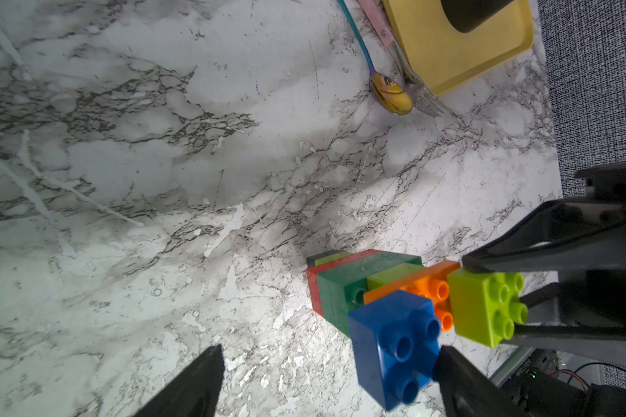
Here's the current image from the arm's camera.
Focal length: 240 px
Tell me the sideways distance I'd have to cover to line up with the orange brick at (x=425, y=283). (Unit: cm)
Right 4.9 cm
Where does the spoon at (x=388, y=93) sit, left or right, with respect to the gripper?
Right
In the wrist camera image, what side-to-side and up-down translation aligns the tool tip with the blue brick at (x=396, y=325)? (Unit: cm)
Right 2.4 cm; up 2.0 cm
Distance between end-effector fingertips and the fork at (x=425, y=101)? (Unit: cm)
Approximately 29.4 cm
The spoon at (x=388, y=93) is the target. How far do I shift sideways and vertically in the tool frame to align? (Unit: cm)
Right 6.5 cm; up 8.5 cm
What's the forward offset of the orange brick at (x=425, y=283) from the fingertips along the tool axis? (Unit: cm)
Approximately 3.2 cm
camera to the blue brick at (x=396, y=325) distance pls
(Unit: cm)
Approximately 8.4 cm
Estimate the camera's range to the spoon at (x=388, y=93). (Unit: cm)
Approximately 24.9 cm
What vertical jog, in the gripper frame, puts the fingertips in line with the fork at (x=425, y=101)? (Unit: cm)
Up 7.6 cm
